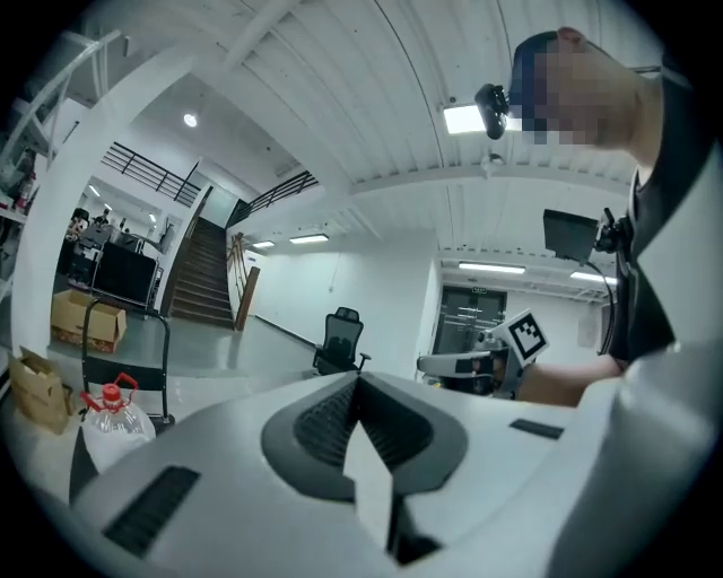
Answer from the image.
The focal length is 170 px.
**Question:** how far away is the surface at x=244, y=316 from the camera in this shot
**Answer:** roughly 297.0 cm

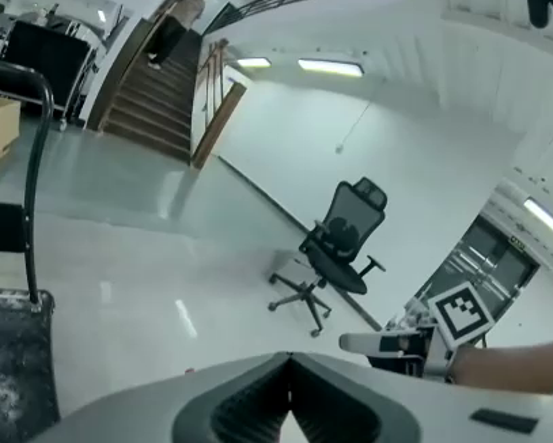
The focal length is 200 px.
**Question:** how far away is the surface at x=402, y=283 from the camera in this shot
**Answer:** roughly 197.6 cm

